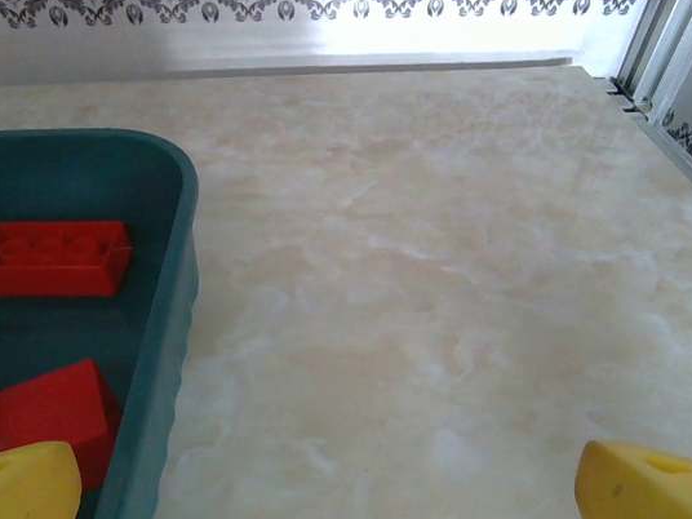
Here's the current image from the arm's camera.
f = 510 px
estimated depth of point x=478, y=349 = 225 millimetres
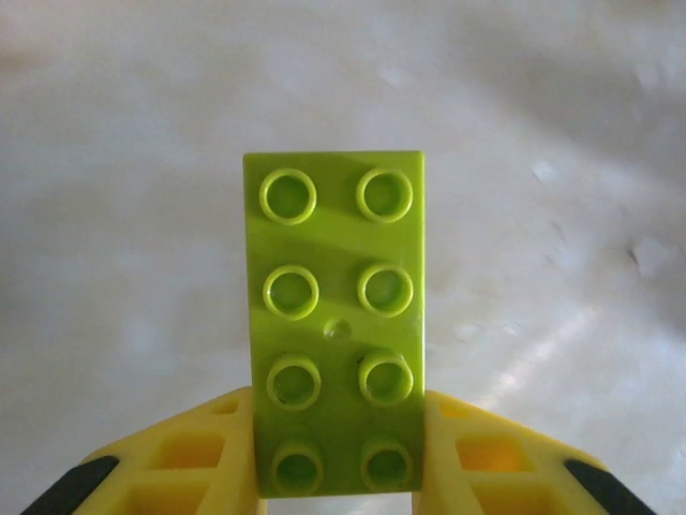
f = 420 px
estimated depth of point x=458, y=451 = 70 millimetres
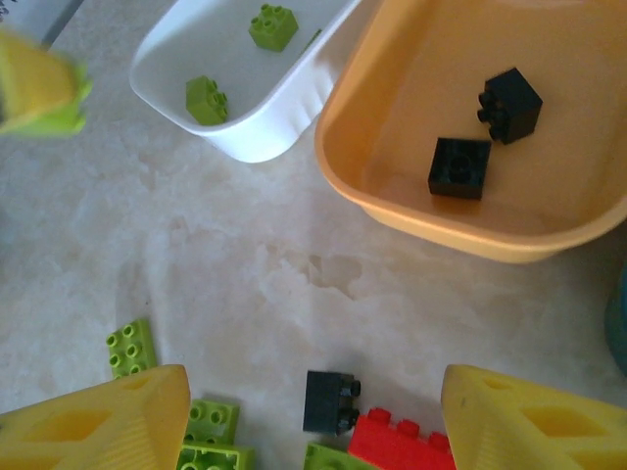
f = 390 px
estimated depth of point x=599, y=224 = 159 millimetres
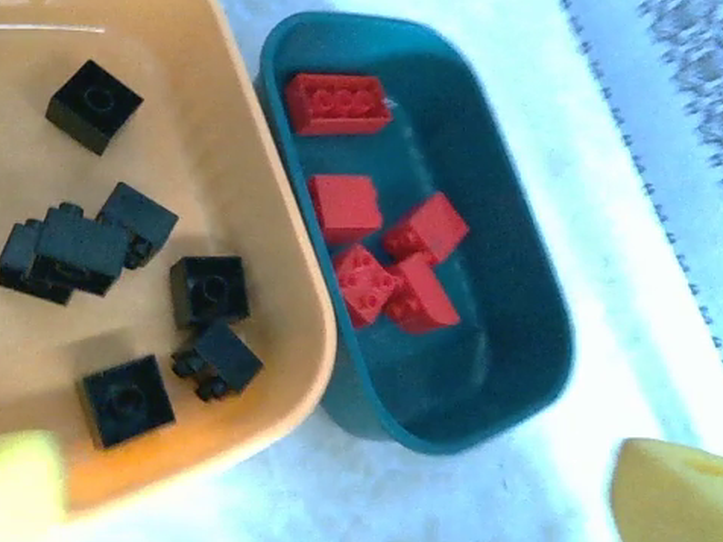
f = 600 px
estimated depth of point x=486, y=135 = 386 millimetres
